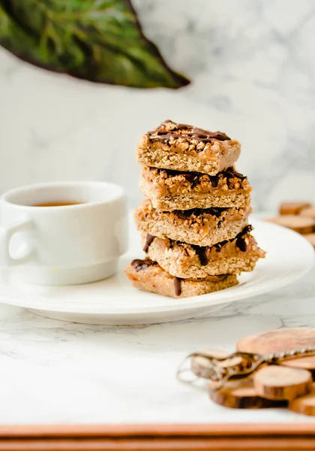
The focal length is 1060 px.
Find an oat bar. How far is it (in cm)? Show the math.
Position in the image: (204, 255)
Edge pixels: (148, 255), (264, 255)
Span in pixels = 264 - 148 = 116 px
Physical span ≈ 7.4 cm
Distance = focal length * physical span / span in pixels = 1060 * 7.4 / 116 = 67.6 cm
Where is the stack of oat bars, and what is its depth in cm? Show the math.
Position in the image: (191, 213)
Edge pixels: (187, 125), (196, 295)
Span in pixels = sqrt((196 - 187)^2 + (295 - 125)^2) = 170 px
Physical span ≈ 10.7 cm
Distance = focal length * physical span / span in pixels = 1060 * 10.7 / 170 = 66.7 cm
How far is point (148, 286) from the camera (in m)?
0.689
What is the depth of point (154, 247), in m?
0.693
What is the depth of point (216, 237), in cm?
67.1
